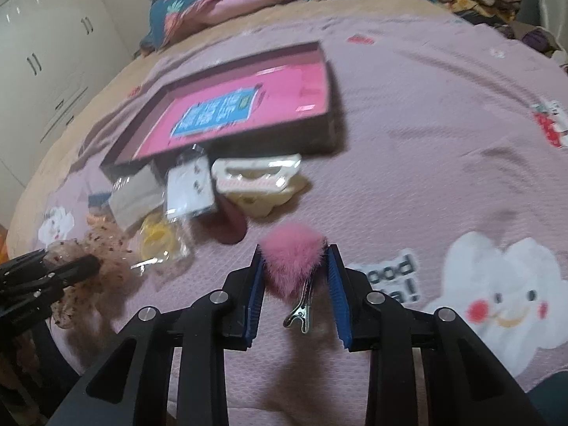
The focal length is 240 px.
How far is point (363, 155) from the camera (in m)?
0.197
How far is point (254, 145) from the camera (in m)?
0.210
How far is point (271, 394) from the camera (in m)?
0.107
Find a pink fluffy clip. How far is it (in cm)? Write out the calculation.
Location: (293, 249)
Edges: (262, 239), (311, 274)
Size in pixels = √((311 − 262)² + (274 − 239)²) = 60 px
Real size ≈ 3.0 cm
Distance = focal length × real size / size in pixels = 240 × 3.0 / 60 = 12.0 cm
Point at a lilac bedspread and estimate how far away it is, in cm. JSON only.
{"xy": [450, 194], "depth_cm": 15.3}
